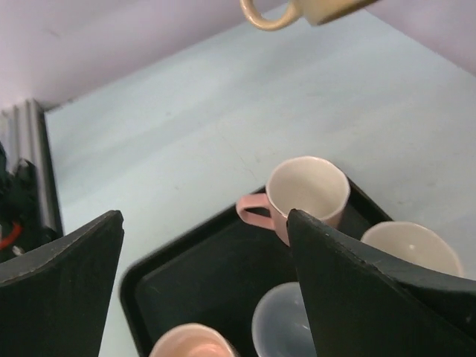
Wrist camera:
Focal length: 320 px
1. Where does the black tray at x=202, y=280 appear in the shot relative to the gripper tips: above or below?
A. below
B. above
A
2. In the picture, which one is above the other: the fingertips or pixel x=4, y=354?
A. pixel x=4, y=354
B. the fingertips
B
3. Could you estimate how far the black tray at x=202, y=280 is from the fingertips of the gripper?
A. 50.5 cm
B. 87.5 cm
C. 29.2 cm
C
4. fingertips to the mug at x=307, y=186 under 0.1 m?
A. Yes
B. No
B
